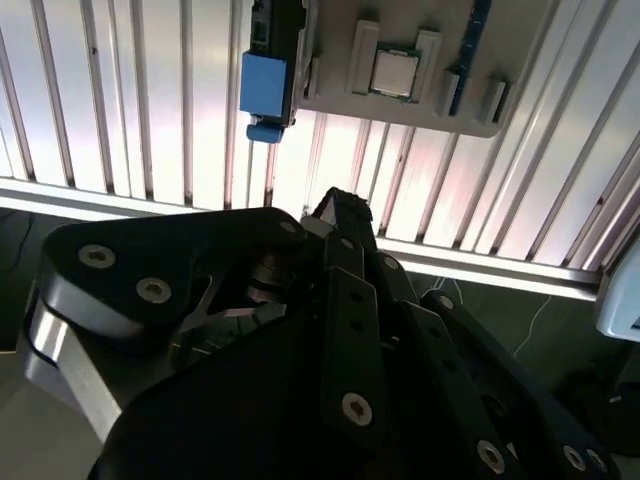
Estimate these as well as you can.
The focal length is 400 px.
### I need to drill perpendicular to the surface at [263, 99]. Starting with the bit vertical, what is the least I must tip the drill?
3 deg.

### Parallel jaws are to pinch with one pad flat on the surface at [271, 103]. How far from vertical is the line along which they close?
3 deg.

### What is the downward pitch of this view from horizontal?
58 deg.

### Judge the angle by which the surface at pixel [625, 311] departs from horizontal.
2 deg.

